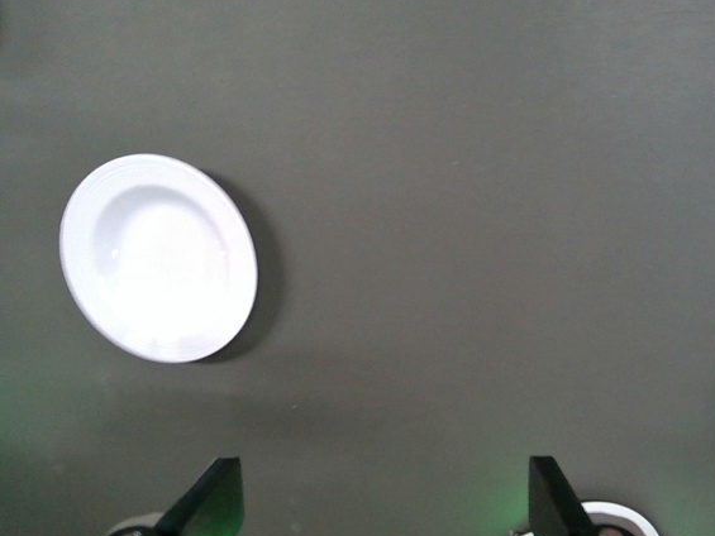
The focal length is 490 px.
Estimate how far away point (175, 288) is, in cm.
53.6
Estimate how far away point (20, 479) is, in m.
0.656
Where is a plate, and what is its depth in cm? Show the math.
Location: (156, 243)
Endpoints: (81, 182), (234, 335)
Size in pixels = √((234 - 81)² + (335 - 182)²) = 216 px
True size ≈ 22.2 cm
Distance from the camera = focal length · true size / size in pixels = 490 · 22.2 / 216 = 50.4 cm
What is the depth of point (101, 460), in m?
0.628
